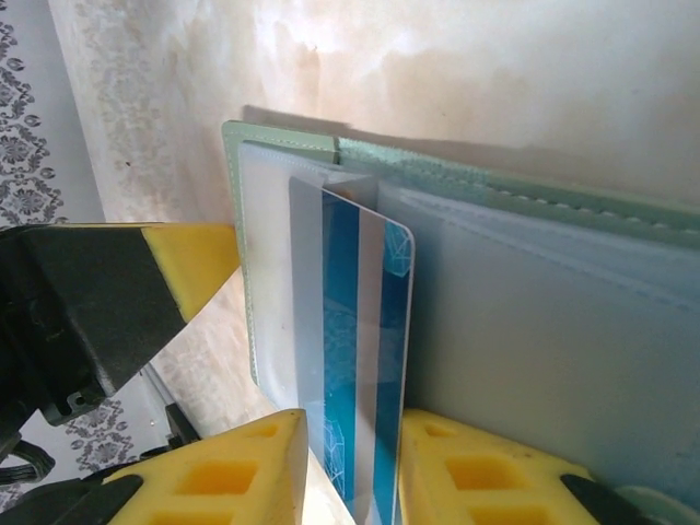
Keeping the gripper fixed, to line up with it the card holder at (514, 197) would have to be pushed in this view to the left.
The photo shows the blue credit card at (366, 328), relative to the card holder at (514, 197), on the left.
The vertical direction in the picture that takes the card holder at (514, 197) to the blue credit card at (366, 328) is down.
